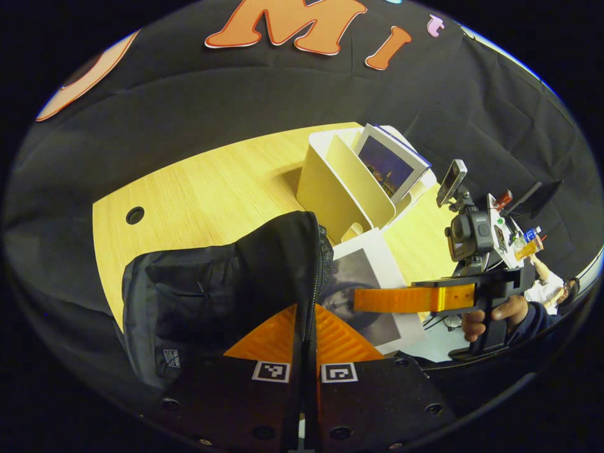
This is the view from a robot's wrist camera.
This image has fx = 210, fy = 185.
how far between the cream plastic bookshelf at (336, 189) and pixel (240, 323)
Measure in centimetres. Answer in a sentence.
=> I'd say 30.2 cm.
The black fabric schoolbag at (216, 296) from the pale wooden table at (197, 189), distance, in centimetres? Tell me briefly.
=> ~32.7 cm
Out of the dark photo cover at (389, 165) and the black fabric schoolbag at (216, 296), which is closer in? Answer in a sentence.
=> The nearer one is the black fabric schoolbag.
How much distance lies between pixel (211, 90) and the dark photo cover at (389, 165), point to point, in centimetres? Tell me briefly.
=> Approximately 45.8 cm.
The cream plastic bookshelf at (336, 189): less than 20 cm from camera?
=> no
Identify the one closer to the camera: the pale wooden table at (197, 189) or pixel (240, 323). Answer in a sentence.
=> Pixel (240, 323) is closest.
